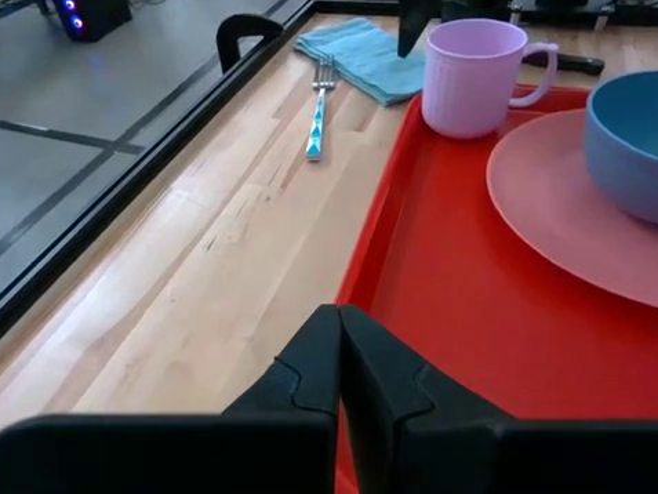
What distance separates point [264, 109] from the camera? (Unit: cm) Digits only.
54.5

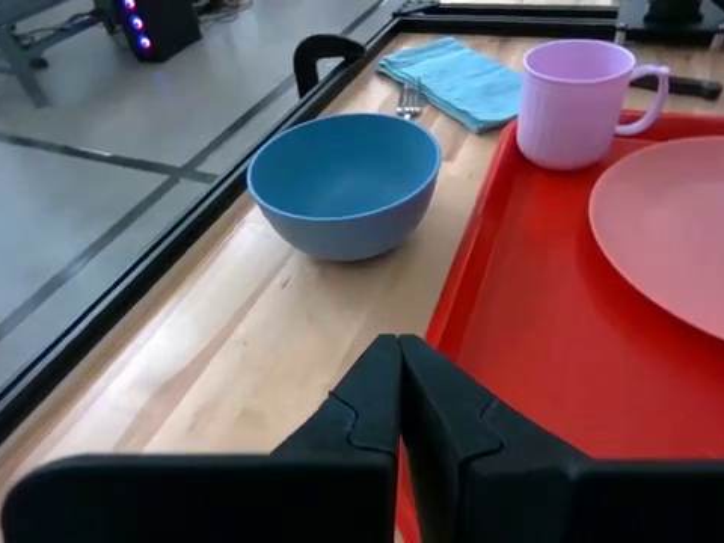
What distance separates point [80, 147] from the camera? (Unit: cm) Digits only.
266.7

